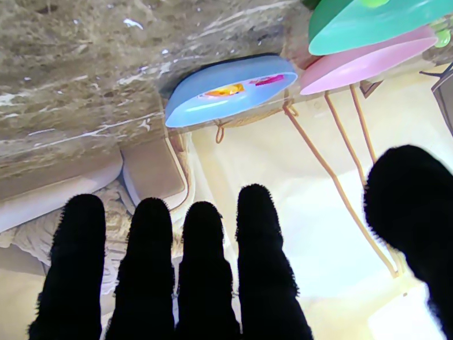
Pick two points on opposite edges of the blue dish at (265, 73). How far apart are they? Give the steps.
Physical size ≈ 12.2 cm
Edge pixels: (167, 104), (295, 72)
Size in the image = √((295 − 167)² + (104 − 72)²) = 132 px
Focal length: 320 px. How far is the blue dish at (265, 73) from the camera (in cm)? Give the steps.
Distance = focal length × physical size ÷ size in the image = 320 × 12.2 ÷ 132 = 29.6 cm
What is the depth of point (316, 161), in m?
0.69
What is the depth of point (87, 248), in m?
0.10
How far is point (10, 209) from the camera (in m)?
0.52
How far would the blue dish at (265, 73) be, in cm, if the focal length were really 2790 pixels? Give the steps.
Distance = focal length × physical size ÷ size in the image = 2790 × 12.2 ÷ 132 = 257.9 cm
